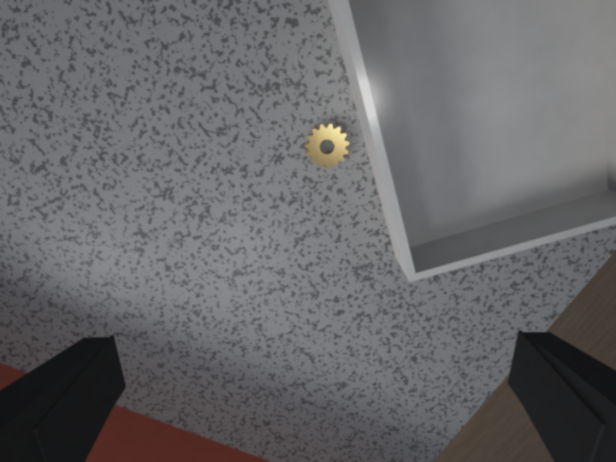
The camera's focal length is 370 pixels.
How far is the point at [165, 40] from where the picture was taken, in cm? Around 33.3 cm.
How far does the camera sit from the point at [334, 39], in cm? Around 33.4 cm.
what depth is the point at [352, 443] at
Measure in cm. Around 50.1 cm.
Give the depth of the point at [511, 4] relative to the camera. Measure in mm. Around 322 mm.
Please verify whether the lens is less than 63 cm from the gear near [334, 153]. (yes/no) Yes.
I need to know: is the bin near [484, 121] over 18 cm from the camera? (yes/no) Yes.
